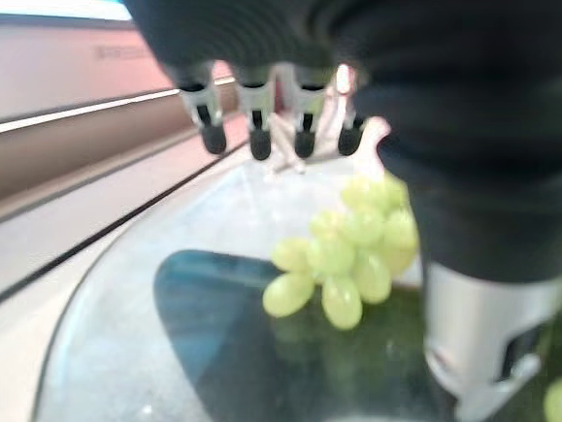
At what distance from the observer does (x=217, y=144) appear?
15.0 centimetres

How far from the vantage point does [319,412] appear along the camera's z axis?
4.29 inches

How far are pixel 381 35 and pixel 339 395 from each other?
0.117 meters

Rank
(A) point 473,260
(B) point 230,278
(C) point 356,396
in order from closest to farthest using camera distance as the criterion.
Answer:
(A) point 473,260
(C) point 356,396
(B) point 230,278

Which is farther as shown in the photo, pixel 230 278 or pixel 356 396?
pixel 230 278

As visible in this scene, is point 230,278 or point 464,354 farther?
point 230,278

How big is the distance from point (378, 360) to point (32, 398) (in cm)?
16.2

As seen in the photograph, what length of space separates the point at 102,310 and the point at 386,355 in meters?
0.176

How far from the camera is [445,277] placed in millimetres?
61

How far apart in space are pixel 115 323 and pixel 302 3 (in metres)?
0.195

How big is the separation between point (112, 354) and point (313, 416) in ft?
0.375

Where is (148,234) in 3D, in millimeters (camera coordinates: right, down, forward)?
(-128, 23, 293)

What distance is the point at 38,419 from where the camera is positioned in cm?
12.9

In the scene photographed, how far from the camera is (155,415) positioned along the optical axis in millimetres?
122

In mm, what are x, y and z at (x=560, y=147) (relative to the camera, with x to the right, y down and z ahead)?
(37, -8, 40)

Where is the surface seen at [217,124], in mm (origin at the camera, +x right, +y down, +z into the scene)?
(-30, -41, 145)

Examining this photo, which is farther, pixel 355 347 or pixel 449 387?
pixel 355 347

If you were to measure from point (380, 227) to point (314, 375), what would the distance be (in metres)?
0.073

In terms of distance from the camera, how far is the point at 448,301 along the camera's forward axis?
63 mm

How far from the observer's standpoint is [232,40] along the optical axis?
3.24 inches

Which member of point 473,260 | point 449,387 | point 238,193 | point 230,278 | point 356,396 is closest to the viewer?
point 473,260

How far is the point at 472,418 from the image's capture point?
9.0 centimetres

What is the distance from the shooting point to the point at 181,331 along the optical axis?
6.49 inches
